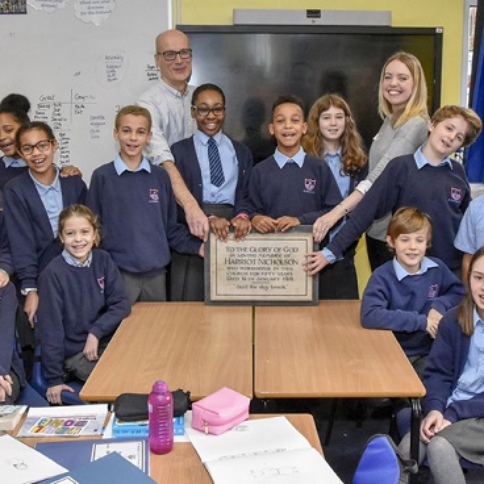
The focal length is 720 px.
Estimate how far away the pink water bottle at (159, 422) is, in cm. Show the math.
Edge pixels: (160, 380), (160, 455)
Real size: about 20.8 cm
Apparent size = 455 - 380 = 75 px
Distance from the camera = focal length * real size / apparent size = 720 * 20.8 / 75 = 199.7 cm
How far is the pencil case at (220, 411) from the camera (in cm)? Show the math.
Edge pixels: (192, 427), (248, 397)
Real size: about 19.0 cm
Apparent size = sqrt((248 - 192)^2 + (427 - 397)^2) = 64 px
Distance from the camera = focal length * real size / apparent size = 720 * 19.0 / 64 = 213.8 cm
